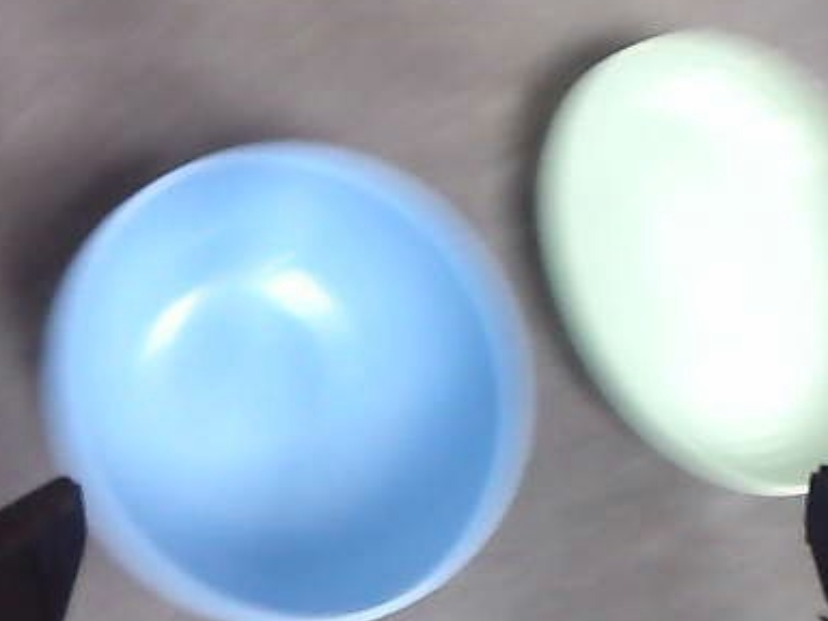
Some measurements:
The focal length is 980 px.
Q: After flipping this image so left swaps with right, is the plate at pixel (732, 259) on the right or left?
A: Left.
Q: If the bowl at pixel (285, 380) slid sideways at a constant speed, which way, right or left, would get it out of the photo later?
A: Right.
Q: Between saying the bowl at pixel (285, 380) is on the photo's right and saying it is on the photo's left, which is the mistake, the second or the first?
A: The first.
